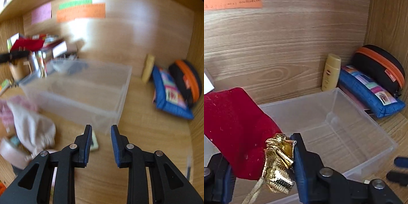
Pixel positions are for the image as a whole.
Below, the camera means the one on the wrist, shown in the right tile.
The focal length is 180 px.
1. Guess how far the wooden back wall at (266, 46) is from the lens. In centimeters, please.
34.6 cm
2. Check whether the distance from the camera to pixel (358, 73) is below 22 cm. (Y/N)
N
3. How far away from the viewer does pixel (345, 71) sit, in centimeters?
44.1 cm
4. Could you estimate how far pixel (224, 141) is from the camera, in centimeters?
8.8 cm
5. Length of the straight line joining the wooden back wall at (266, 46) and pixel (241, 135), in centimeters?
28.0 cm
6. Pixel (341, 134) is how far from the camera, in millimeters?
345 mm
